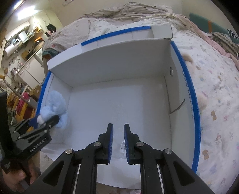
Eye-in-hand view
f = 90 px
1. Find the distance between the packet at (122,147) and the camera. Give it in inches. Roughly is fine. Say it as you would aloud.
seven inches
2. Work out which of the surface at (128,155) and the surface at (121,52) is closer to the camera.
the surface at (128,155)
3. Need the closer of the surface at (179,47) and the surface at (153,100) to the camera.
the surface at (153,100)
4. Are the camera and the surface at (175,155) separated by more than 1.7 inches? Answer yes or no.
yes
5. The surface at (170,61) is how far from the camera in inches? Roughly is fine. Say it as you would aloud.
six inches
